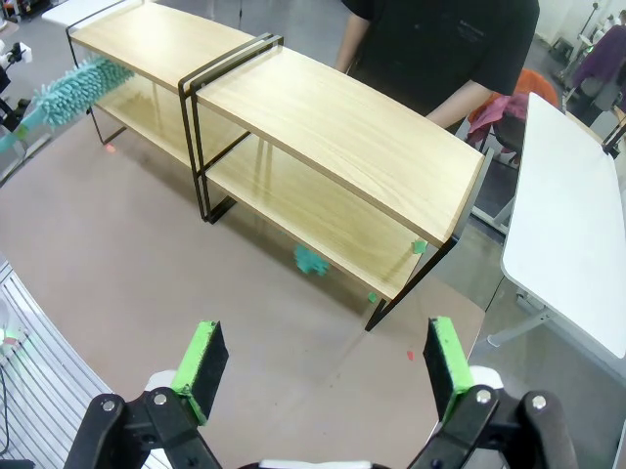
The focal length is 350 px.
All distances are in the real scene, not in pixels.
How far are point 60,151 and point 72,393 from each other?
0.65 m

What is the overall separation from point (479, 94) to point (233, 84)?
62.1cm

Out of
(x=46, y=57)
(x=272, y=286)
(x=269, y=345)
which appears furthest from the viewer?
(x=46, y=57)

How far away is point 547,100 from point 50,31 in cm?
429.8

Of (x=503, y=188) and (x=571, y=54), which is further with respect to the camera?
(x=571, y=54)

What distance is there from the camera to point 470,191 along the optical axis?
44.2cm

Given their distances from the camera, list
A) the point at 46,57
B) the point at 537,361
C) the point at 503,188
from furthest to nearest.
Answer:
the point at 46,57
the point at 503,188
the point at 537,361

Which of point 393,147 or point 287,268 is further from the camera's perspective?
point 287,268

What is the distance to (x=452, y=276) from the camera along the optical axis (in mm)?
1715

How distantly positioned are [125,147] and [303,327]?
2.121 ft

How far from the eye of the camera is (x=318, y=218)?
23.67 inches

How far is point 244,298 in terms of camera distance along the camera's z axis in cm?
67.4

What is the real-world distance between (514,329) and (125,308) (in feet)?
3.75

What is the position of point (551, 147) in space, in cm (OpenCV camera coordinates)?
(95.7, -38.0, 115.6)

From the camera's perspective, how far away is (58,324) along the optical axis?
0.57 meters

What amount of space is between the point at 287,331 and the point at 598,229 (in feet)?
3.73

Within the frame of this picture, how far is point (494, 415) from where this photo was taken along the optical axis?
8.0cm

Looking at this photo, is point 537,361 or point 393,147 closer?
point 393,147

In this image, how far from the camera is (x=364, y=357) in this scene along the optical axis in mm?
650

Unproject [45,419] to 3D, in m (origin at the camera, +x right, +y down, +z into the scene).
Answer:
(-0.510, 0.340, 0.468)

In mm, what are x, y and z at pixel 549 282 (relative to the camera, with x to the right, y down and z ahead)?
(649, 114, 814)

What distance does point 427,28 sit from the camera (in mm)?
701

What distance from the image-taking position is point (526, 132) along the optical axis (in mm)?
1163
